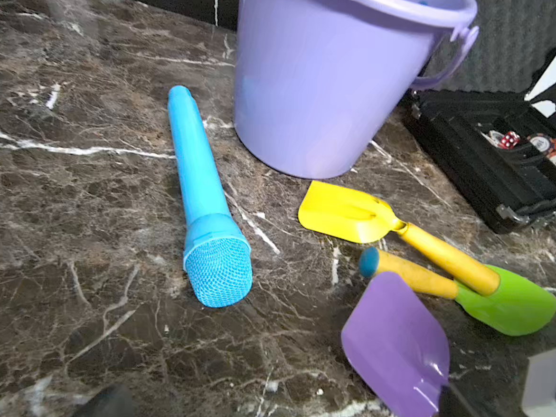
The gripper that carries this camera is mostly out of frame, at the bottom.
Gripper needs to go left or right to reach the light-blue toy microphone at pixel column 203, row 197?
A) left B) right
A
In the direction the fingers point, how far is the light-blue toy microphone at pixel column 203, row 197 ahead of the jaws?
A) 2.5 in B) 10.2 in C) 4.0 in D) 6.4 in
D
